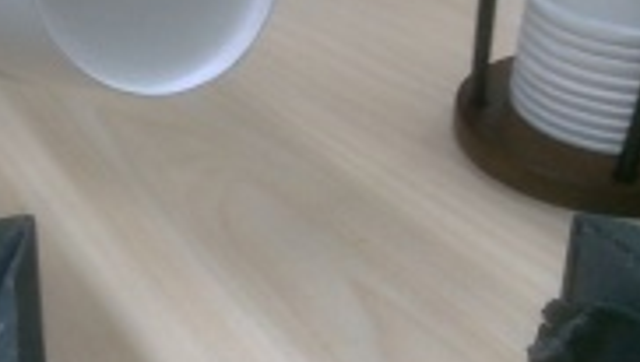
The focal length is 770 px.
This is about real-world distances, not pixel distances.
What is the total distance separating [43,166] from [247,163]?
0.080m

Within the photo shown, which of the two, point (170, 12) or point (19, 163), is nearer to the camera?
point (170, 12)

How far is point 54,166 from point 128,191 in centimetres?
3.7

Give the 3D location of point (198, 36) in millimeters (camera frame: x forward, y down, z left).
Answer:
(144, -27, 23)

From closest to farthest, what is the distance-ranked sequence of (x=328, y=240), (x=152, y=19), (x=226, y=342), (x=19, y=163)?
(x=152, y=19) < (x=226, y=342) < (x=328, y=240) < (x=19, y=163)

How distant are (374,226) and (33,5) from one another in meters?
0.158

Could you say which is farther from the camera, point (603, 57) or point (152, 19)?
point (603, 57)

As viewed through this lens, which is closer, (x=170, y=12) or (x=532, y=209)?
(x=170, y=12)

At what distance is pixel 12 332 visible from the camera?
0.078 m

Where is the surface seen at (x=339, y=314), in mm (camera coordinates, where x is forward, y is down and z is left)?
(227, 40, -5)

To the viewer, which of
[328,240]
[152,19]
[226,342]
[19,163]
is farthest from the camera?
[19,163]

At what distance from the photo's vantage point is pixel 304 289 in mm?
235

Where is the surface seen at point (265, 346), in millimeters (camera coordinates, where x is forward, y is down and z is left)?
(216, 47, 16)

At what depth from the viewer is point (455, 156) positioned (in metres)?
0.300

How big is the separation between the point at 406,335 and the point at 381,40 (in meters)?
0.200

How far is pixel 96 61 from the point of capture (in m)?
0.132

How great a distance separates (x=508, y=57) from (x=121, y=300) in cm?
20.0

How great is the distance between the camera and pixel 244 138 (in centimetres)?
30.8

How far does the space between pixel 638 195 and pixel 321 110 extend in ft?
0.416

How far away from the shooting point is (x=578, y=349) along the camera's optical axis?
0.093m

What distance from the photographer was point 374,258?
0.249 meters

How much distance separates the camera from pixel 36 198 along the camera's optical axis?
0.895 feet

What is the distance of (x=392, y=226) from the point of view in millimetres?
262
